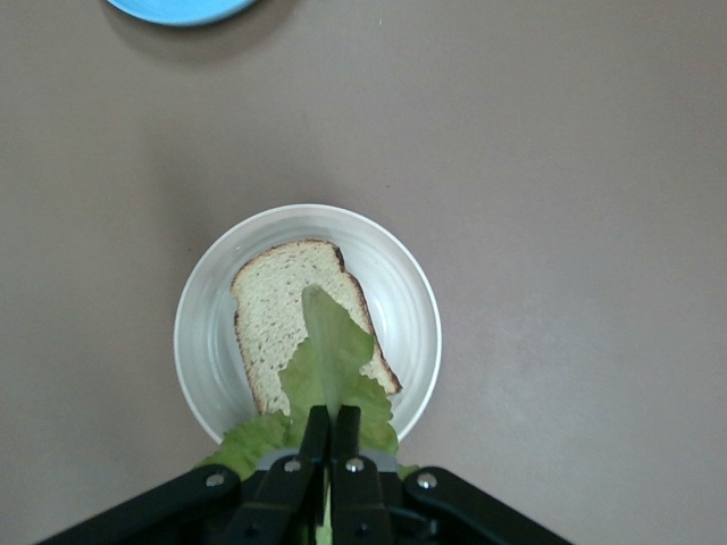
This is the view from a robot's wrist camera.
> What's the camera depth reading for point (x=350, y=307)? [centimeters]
Approximately 33.0 cm.
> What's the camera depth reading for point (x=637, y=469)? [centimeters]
Approximately 32.0 cm.
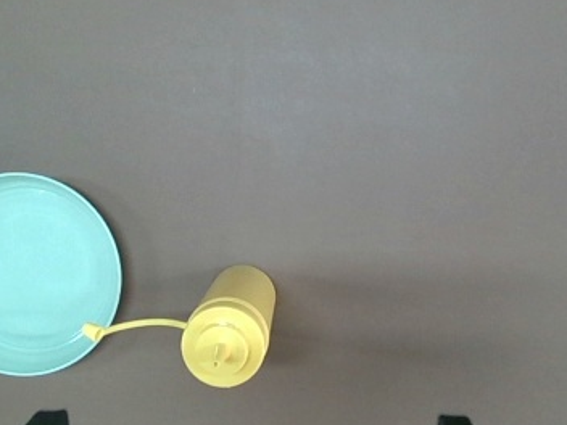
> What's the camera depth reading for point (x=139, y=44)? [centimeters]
Approximately 60.3 cm.
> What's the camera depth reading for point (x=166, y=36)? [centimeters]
Approximately 60.0 cm.
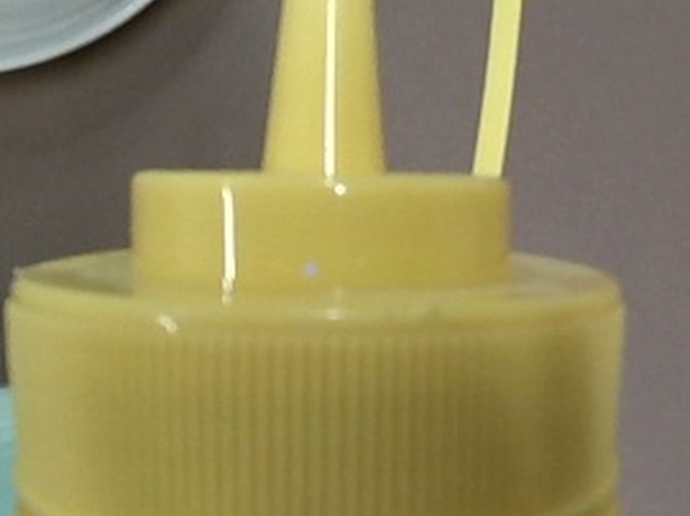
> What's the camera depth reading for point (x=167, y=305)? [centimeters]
Approximately 8.0 cm.
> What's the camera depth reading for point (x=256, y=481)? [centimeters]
Approximately 7.8 cm.
